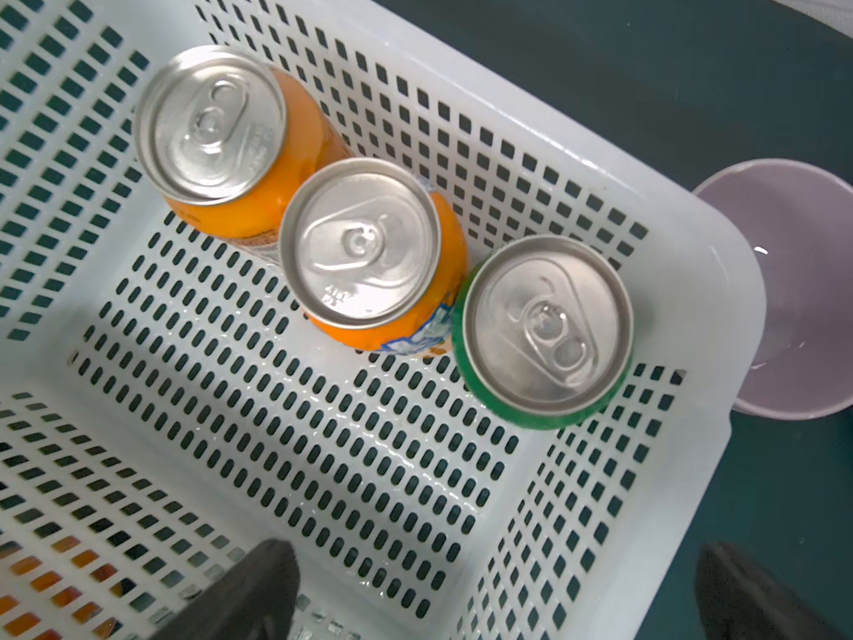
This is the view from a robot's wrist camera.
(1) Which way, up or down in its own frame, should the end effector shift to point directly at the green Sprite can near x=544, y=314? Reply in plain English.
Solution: Move up.
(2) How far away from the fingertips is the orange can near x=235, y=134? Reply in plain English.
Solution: roughly 153mm
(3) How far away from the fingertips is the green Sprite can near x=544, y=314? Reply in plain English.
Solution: roughly 72mm
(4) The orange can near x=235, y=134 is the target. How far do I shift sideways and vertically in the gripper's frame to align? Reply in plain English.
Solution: It's 89mm to the left and 79mm up in the gripper's frame.
